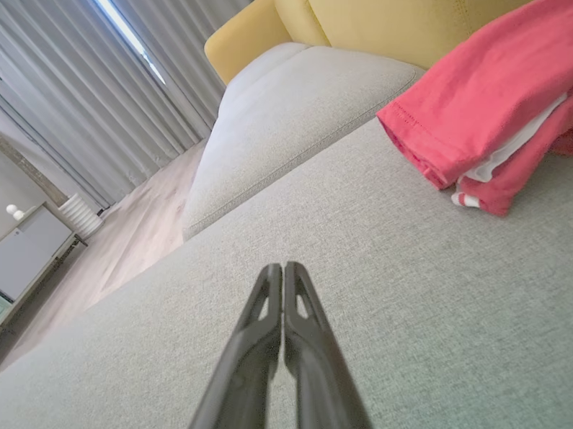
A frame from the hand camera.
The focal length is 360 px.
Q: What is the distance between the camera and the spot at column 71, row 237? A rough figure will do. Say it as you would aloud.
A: two hundred eighty-nine centimetres
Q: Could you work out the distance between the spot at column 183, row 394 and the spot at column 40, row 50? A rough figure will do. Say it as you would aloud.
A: four hundred thirteen centimetres
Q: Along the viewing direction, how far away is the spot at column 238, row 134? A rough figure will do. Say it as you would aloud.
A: eighty-six centimetres
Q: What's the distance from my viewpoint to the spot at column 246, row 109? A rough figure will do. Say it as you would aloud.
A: one hundred five centimetres
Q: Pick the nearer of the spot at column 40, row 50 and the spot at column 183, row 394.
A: the spot at column 183, row 394
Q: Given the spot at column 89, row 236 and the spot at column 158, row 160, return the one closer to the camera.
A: the spot at column 89, row 236
